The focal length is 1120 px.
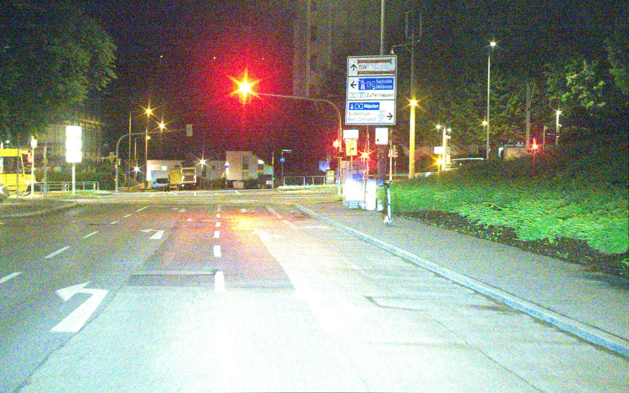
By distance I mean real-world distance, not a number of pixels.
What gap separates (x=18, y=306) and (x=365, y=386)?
5.63 m

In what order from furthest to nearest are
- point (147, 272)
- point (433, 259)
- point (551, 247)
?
point (551, 247), point (433, 259), point (147, 272)

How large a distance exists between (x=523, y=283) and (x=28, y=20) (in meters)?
26.9

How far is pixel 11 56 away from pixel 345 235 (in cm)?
1540

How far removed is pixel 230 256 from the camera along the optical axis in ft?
64.1

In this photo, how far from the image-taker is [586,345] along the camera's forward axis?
10.7m

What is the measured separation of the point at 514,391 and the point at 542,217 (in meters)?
15.5

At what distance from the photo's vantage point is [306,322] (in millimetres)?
11425

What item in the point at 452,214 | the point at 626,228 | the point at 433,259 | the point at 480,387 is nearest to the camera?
the point at 480,387

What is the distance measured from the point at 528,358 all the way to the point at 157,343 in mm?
3212

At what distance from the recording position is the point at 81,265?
17.9 metres

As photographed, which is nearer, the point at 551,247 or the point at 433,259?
the point at 433,259

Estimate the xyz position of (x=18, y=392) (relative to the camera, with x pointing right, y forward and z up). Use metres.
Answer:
(-2.00, 7.65, -1.35)

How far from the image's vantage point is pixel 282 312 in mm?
12085

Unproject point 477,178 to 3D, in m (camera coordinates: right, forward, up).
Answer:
(4.99, 34.04, 0.43)

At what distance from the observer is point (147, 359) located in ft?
29.6

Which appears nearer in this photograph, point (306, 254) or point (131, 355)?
point (131, 355)

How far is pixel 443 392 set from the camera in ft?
26.0

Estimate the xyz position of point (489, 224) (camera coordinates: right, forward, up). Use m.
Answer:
(4.36, 27.55, -0.79)

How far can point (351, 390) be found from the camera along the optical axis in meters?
7.91

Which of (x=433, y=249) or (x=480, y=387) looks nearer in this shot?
(x=480, y=387)

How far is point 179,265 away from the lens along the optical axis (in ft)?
59.1

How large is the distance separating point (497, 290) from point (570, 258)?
4.88 meters
